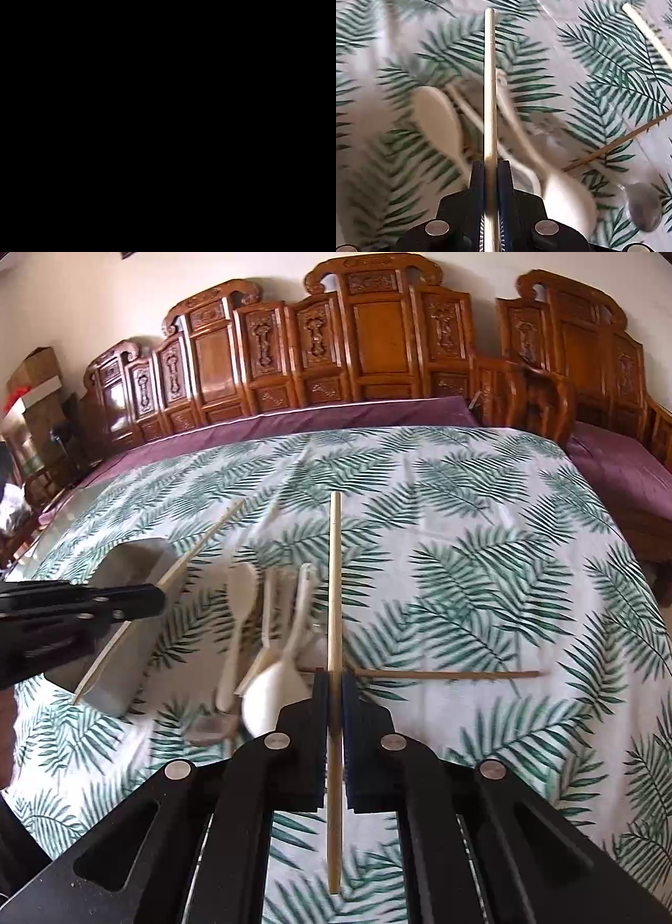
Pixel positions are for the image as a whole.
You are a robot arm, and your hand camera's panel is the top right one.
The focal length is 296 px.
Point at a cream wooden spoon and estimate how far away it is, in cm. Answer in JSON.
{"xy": [439, 116], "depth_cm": 24.4}
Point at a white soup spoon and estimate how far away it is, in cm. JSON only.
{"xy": [568, 196], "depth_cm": 20.6}
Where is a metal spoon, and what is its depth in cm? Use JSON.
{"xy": [644, 204], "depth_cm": 22.6}
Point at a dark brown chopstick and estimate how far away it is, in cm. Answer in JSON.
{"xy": [626, 137], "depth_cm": 26.4}
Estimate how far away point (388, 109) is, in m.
0.257
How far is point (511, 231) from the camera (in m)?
0.078
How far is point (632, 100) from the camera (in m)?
0.298
